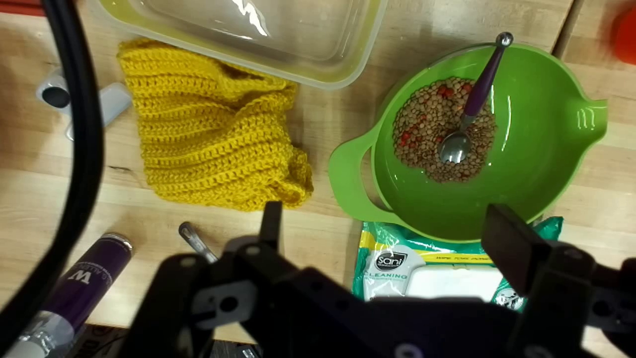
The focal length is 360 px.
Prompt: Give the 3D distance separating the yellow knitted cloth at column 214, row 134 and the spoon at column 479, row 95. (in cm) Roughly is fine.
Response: about 24 centimeters

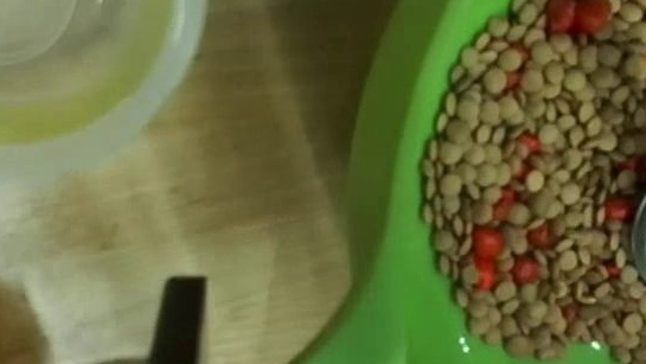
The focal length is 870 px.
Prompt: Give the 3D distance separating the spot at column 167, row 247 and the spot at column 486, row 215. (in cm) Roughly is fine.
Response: about 8 centimeters

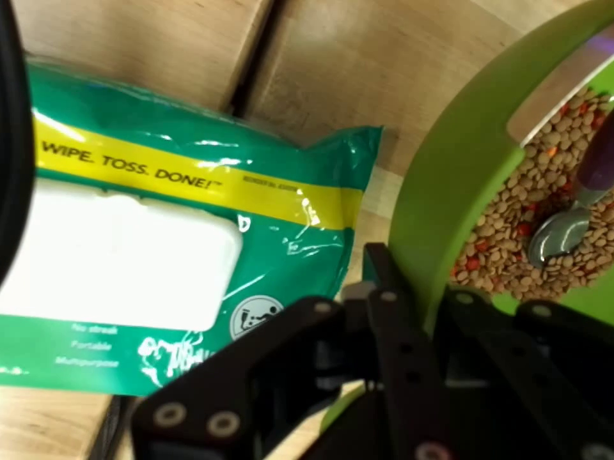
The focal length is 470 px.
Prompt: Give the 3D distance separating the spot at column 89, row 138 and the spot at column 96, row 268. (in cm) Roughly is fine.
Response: about 6 centimeters

